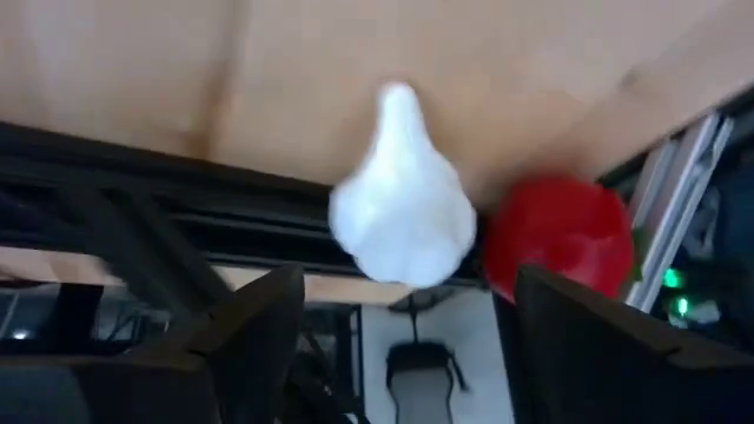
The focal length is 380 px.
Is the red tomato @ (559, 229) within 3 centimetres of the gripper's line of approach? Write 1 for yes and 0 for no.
0

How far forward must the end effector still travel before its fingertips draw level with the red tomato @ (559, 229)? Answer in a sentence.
The red tomato @ (559, 229) is 5.5 centimetres ahead.

